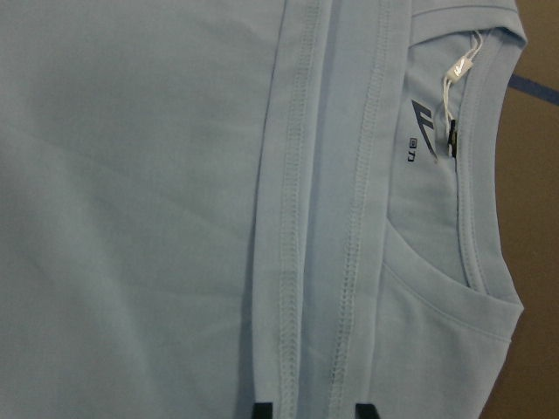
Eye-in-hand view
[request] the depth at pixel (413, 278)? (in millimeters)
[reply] Approximately 199 millimeters.
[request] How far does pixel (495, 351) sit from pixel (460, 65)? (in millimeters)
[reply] Approximately 158 millimeters.
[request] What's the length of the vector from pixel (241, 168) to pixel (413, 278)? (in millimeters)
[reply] Approximately 101 millimeters.
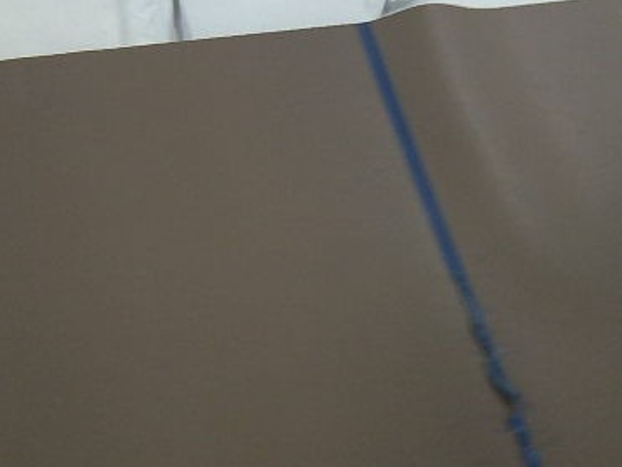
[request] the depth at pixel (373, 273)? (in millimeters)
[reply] Approximately 459 millimeters.
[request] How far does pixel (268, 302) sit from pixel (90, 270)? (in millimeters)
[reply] Approximately 102 millimeters.
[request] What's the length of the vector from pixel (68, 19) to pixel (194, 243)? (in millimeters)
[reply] Approximately 305 millimeters.
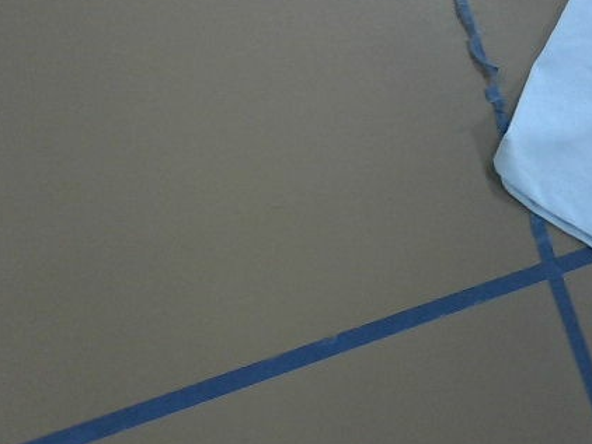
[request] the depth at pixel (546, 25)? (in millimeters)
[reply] Approximately 396 millimeters.
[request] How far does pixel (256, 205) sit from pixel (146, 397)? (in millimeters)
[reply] Approximately 111 millimeters.
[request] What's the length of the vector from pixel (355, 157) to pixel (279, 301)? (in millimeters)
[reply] Approximately 91 millimeters.
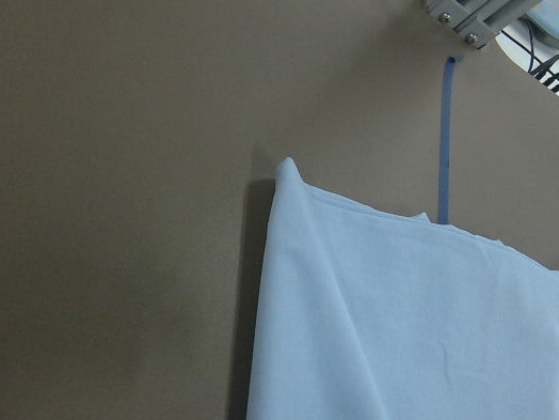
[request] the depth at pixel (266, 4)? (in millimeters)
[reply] Approximately 324 millimeters.
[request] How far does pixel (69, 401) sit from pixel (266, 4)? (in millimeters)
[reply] Approximately 254 millimeters.
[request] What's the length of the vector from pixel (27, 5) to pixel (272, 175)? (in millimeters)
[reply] Approximately 145 millimeters.
